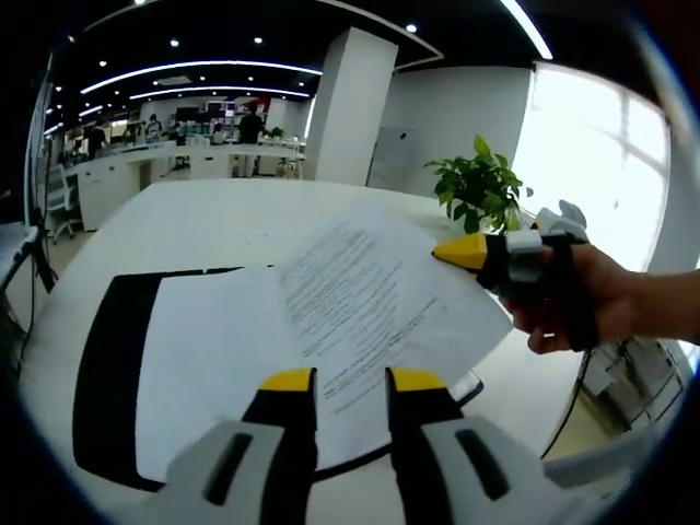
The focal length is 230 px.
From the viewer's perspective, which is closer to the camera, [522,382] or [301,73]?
[522,382]

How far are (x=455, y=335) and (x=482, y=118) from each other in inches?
115.29

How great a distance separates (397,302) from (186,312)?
0.839ft

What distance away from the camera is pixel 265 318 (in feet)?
0.849

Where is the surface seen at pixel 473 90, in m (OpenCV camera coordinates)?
(1.531, -2.187, 2.002)

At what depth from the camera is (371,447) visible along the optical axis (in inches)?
5.87

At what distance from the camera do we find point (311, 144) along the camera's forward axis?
105.94 inches

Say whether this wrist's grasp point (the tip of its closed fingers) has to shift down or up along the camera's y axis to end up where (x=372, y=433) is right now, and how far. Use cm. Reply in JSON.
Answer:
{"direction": "down", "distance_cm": 9.2}

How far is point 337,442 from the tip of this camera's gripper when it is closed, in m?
0.100

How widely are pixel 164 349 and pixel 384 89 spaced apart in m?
3.229

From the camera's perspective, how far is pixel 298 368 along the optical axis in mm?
210

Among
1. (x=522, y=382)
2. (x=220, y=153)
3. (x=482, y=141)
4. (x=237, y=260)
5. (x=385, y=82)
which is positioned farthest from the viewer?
(x=385, y=82)

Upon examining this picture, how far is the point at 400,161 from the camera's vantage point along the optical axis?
3146 millimetres

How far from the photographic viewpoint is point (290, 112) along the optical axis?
18.715ft

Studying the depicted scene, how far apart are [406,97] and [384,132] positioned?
2.430 ft

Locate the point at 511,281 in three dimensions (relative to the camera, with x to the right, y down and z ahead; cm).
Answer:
(13.2, 1.6, 15.8)

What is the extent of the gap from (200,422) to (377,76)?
3.263 m

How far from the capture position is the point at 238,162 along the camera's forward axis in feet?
12.788

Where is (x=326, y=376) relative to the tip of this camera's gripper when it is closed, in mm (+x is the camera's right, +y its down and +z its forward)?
(-29, 53, 89)

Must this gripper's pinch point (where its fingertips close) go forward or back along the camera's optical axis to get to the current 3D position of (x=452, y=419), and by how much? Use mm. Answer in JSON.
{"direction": "back", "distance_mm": 57}

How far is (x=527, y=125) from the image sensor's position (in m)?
1.540

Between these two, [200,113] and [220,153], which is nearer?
[220,153]

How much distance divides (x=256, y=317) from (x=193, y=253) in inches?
8.41

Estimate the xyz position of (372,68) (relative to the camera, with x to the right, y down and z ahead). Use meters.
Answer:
(0.249, -2.413, 2.097)

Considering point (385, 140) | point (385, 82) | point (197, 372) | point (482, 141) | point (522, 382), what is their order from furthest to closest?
point (385, 140) > point (385, 82) > point (482, 141) > point (522, 382) > point (197, 372)

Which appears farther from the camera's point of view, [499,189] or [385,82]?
[385,82]

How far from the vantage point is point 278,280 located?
324 mm
